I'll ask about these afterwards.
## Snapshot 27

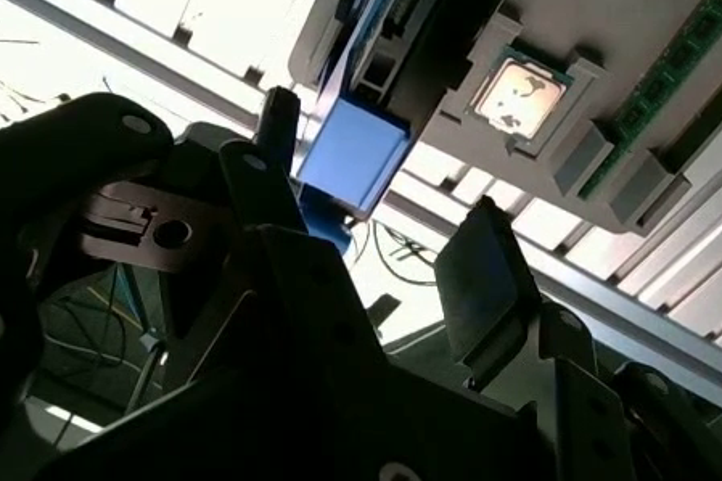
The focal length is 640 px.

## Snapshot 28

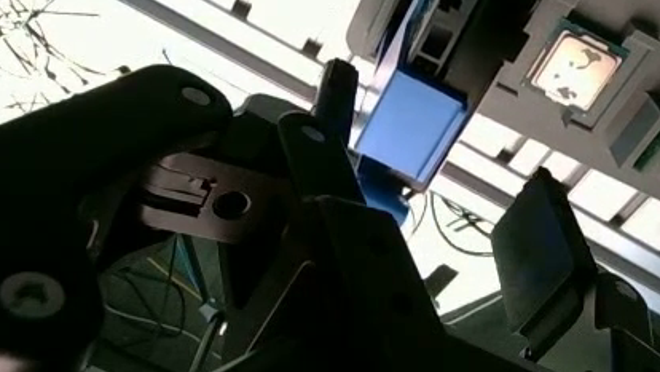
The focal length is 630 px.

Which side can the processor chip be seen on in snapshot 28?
Right
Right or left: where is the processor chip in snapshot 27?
Right
